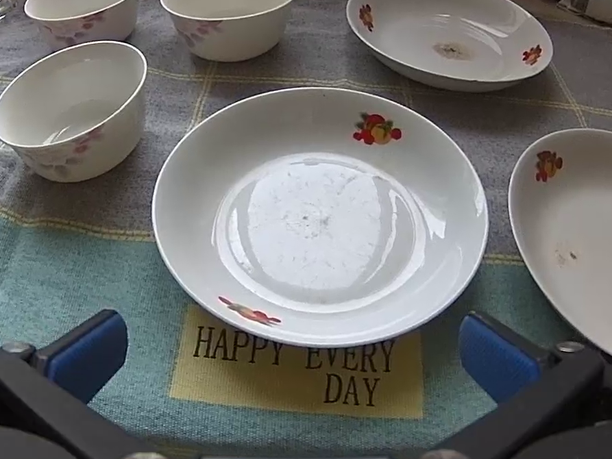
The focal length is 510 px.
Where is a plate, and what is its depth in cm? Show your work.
Pixel: (317, 214)
Endpoints: (152, 217), (487, 217)
Size in the image = 487 - 152 = 335 px
Real size: about 17.9 cm
Depth = focal length * real size / size in the image = 510 * 17.9 / 335 = 27.3 cm
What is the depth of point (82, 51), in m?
0.337
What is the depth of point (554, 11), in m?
0.500
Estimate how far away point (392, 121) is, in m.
0.323
